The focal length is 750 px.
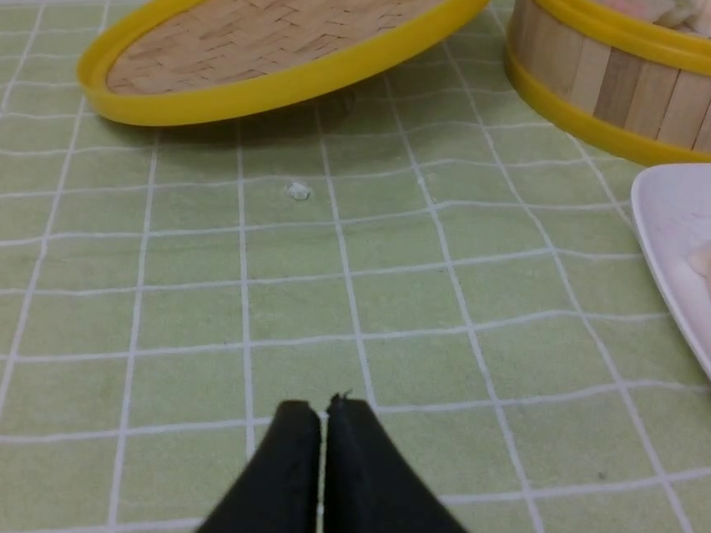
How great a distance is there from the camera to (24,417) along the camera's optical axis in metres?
0.28

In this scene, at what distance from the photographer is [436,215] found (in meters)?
0.38

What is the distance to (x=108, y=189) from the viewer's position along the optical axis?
15.29 inches

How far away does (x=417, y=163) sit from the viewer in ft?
1.36

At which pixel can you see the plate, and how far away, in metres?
[679, 208], 0.367 metres

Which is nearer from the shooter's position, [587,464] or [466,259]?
[587,464]

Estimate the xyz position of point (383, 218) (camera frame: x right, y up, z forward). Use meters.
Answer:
(0.014, 0.024, 0.376)

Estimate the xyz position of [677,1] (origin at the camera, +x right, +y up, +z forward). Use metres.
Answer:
(0.195, 0.162, 0.475)

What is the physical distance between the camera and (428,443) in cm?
28.0

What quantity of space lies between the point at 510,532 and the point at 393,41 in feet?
0.73

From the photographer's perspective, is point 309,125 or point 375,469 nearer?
point 375,469

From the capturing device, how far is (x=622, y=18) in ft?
1.28

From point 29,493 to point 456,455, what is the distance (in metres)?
0.15

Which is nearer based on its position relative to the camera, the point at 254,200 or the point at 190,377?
the point at 190,377

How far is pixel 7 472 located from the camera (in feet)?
0.86

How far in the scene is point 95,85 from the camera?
0.43 m

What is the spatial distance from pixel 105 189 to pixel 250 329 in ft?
0.43
